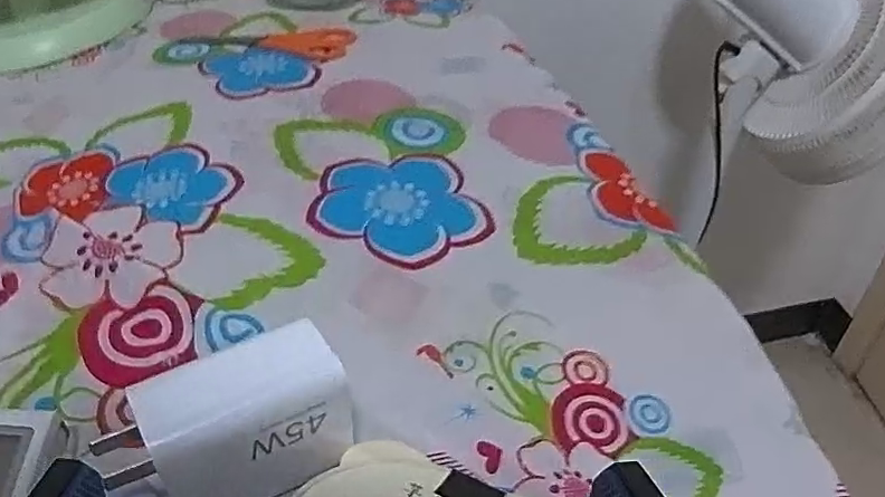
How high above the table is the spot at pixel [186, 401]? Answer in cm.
4.4

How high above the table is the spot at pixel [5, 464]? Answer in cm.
1.8

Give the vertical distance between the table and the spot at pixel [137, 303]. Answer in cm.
0.0

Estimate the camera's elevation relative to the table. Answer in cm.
18.0

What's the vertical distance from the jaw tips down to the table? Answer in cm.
6.6

